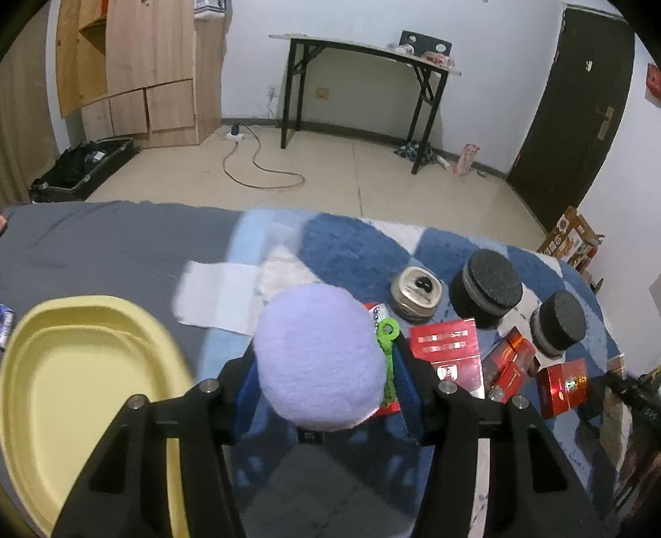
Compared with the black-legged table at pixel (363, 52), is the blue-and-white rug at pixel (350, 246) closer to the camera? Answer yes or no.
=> Yes.
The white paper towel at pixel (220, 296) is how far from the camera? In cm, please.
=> That's 20.3 centimetres.
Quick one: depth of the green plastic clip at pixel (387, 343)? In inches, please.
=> I'd say 4.2 inches.
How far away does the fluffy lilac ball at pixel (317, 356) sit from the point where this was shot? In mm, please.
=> Maybe 90 millimetres.
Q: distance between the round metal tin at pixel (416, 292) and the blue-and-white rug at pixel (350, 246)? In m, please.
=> Roughly 0.084 metres in a straight line.
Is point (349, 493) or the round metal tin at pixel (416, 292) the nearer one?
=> I'd say point (349, 493).
